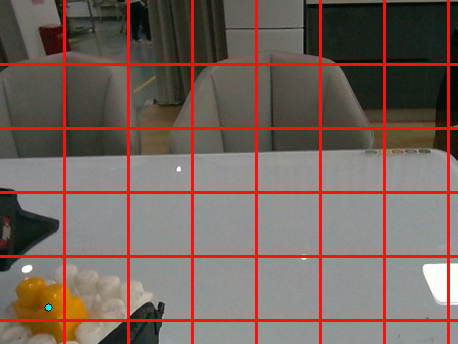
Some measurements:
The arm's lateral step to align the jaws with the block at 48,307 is two hundred thirty millimetres left.
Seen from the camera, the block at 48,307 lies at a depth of three hundred ninety-two millimetres.
